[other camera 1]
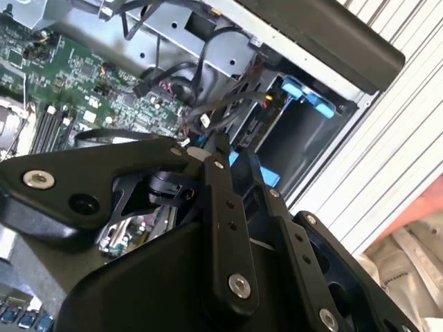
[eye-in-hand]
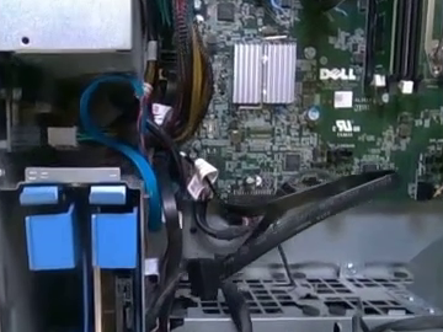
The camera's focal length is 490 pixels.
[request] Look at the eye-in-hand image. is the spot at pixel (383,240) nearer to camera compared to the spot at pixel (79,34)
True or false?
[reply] False
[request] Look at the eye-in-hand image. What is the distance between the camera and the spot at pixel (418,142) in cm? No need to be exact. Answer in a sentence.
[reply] The spot at pixel (418,142) appears at a camera distance of 39 centimetres.
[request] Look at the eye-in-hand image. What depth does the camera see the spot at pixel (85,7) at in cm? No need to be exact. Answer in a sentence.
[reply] The spot at pixel (85,7) has a depth from the camera of 21 centimetres.
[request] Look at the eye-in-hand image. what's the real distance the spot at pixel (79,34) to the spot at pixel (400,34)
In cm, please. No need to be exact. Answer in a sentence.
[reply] The distance from the spot at pixel (79,34) to the spot at pixel (400,34) is 25 centimetres.
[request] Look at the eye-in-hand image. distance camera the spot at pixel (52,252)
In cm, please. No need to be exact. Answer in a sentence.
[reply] Along the camera's viewing axis, the spot at pixel (52,252) is 22 centimetres out.
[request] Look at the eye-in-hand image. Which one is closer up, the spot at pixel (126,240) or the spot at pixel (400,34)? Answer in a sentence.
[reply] Of the spot at pixel (126,240) and the spot at pixel (400,34), the shallower in depth is the spot at pixel (126,240).
